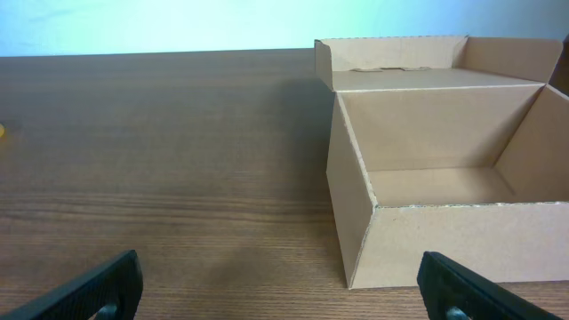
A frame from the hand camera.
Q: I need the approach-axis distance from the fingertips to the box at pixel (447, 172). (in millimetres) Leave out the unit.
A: 215
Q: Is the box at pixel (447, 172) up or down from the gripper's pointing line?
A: down
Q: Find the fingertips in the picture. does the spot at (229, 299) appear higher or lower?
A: lower
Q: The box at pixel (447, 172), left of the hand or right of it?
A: right
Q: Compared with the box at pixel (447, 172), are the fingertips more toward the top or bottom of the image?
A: bottom
